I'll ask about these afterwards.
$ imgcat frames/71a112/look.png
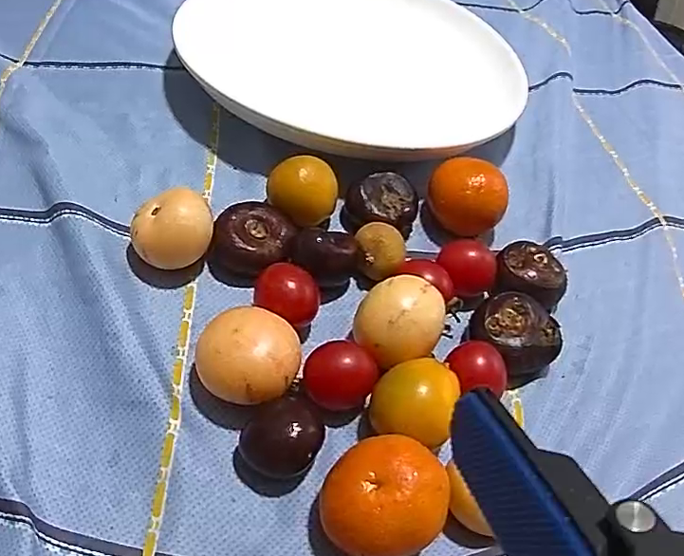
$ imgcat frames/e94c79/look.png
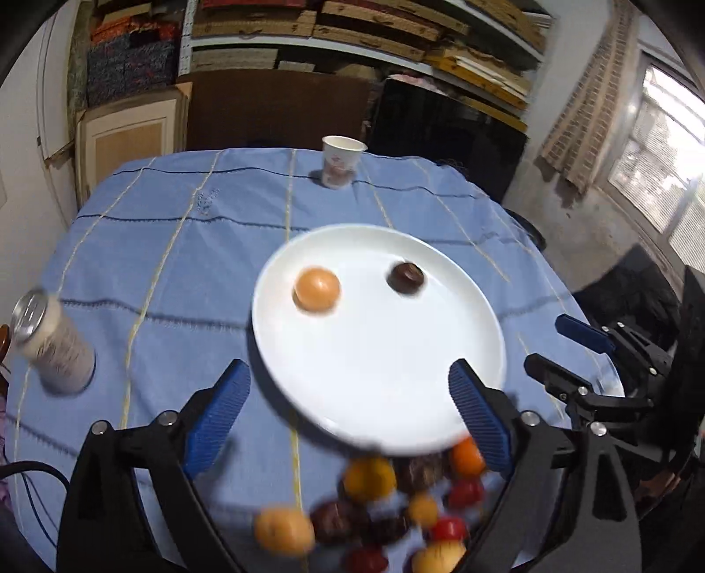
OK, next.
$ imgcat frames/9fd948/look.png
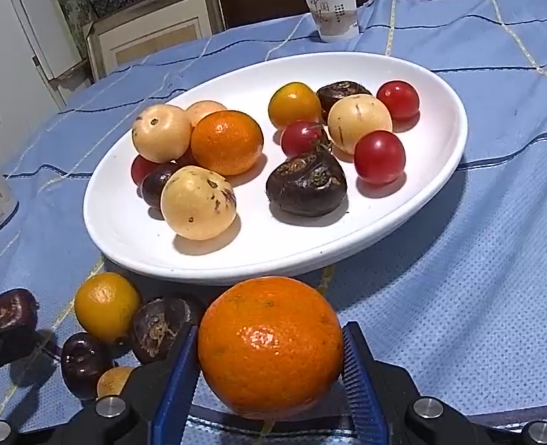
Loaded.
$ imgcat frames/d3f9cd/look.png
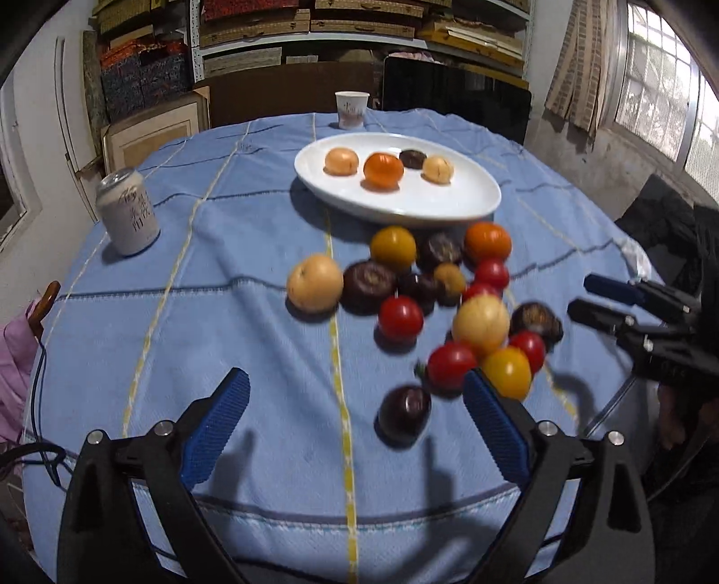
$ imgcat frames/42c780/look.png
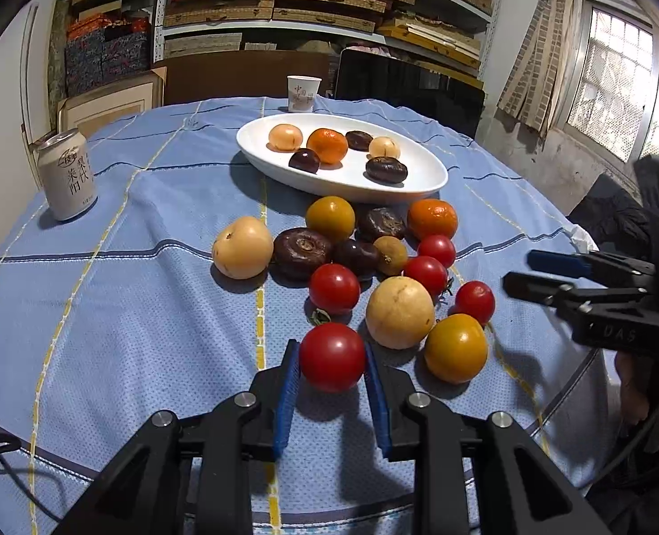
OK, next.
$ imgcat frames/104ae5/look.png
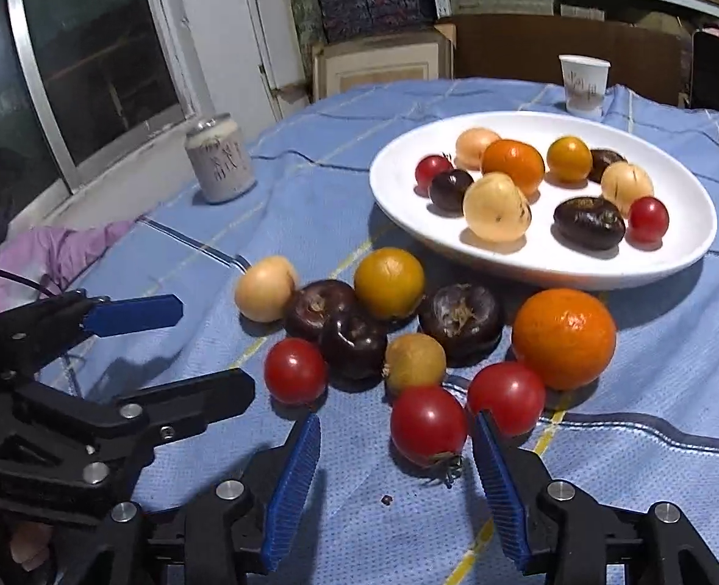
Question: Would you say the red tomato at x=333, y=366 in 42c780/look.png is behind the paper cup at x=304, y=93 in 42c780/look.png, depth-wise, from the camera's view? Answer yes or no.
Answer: no

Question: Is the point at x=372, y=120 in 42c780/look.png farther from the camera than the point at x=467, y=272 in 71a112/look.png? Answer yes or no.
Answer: yes

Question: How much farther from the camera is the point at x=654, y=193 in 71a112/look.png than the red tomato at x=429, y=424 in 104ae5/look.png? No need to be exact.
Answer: 26 cm

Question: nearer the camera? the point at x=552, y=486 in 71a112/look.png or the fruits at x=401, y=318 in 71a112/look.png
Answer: the point at x=552, y=486 in 71a112/look.png

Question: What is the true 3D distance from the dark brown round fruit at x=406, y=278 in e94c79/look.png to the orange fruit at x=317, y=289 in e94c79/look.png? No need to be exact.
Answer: 11 cm

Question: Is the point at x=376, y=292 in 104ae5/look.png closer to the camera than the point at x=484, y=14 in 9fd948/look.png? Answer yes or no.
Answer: yes

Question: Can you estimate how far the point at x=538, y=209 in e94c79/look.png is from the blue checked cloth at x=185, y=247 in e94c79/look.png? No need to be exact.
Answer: 180 cm

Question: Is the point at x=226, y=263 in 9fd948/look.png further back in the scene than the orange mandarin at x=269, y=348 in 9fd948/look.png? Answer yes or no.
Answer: yes

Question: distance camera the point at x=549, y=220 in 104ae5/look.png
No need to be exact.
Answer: 23 cm

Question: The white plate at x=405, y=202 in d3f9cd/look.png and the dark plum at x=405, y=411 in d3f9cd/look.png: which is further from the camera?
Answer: the white plate

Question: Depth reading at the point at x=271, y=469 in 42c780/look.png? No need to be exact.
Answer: 10 cm

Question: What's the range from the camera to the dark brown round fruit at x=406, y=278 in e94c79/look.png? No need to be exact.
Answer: 30 cm

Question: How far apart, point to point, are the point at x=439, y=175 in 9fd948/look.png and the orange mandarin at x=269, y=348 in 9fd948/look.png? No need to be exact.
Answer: 12 cm

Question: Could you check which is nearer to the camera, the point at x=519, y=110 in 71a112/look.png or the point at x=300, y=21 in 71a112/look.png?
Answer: the point at x=519, y=110 in 71a112/look.png

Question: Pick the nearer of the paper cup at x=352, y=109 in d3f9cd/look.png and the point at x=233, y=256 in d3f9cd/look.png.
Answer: the point at x=233, y=256 in d3f9cd/look.png

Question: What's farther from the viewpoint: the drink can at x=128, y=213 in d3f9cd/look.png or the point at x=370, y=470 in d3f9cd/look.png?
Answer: the drink can at x=128, y=213 in d3f9cd/look.png

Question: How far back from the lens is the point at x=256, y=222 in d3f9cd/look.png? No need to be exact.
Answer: 27 cm

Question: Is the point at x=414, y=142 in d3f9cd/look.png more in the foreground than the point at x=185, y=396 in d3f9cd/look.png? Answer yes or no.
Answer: no

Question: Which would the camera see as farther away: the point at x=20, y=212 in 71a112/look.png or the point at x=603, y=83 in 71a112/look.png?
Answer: the point at x=603, y=83 in 71a112/look.png

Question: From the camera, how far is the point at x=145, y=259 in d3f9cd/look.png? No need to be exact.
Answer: 23 cm

